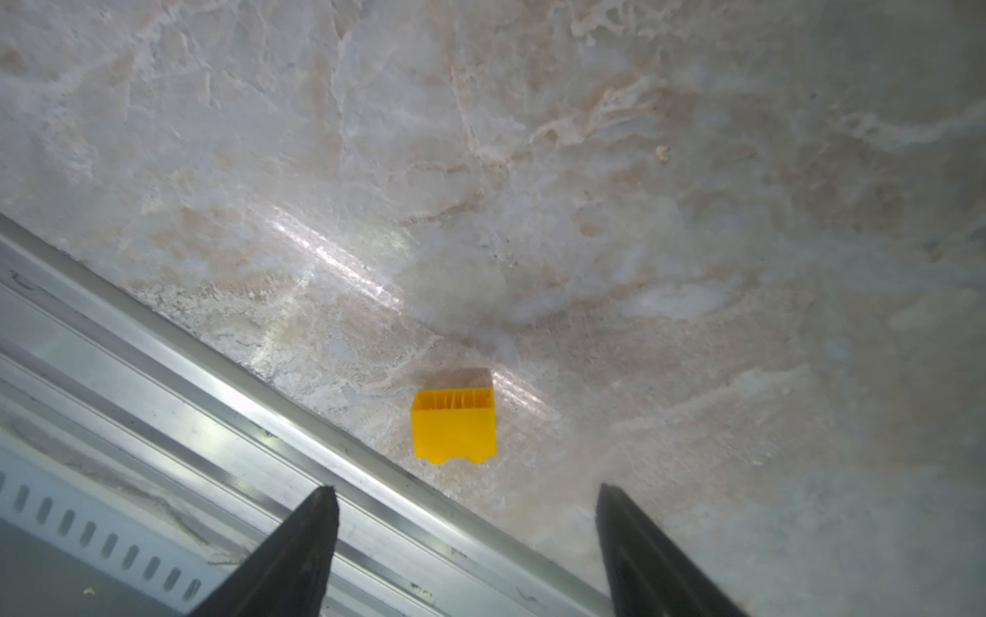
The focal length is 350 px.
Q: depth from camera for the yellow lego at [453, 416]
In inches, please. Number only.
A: 5.1
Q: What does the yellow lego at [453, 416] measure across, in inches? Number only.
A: 1.2
